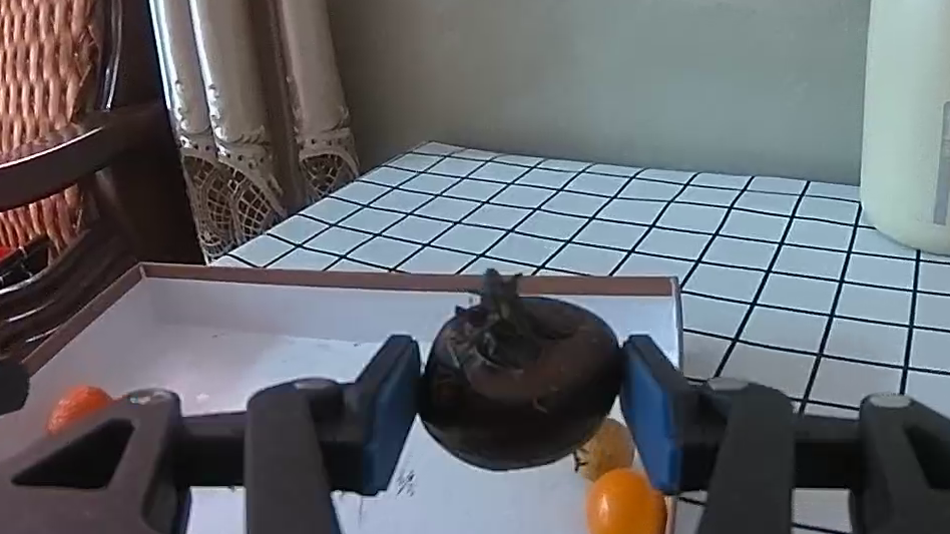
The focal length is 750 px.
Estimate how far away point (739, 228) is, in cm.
50.1
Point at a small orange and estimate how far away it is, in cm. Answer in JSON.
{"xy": [625, 510], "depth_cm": 24.5}
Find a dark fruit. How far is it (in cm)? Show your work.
Pixel: (525, 374)
Edges: (433, 344), (601, 420)
Span in pixels = √((601 - 433)² + (420 - 344)²) = 184 px
Real span ≈ 3.3 cm
Depth = focal length · real span / span in pixels = 750 · 3.3 / 184 = 13.5 cm
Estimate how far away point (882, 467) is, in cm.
7.2
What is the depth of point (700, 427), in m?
0.094
